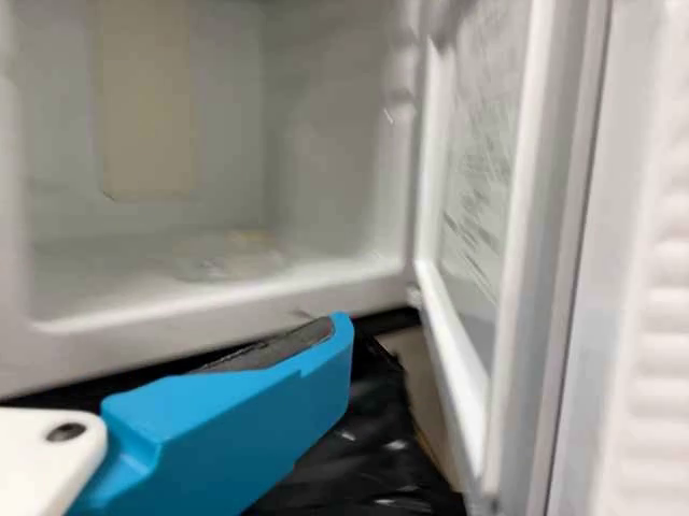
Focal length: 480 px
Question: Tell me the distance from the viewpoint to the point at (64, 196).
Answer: Its depth is about 49.2 cm.

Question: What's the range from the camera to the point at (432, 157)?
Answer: Around 38.6 cm.

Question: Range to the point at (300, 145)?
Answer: 51.8 cm.

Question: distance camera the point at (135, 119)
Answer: Somewhere near 50.2 cm.

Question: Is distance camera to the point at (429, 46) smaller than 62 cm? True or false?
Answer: true

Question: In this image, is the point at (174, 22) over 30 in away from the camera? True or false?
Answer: false

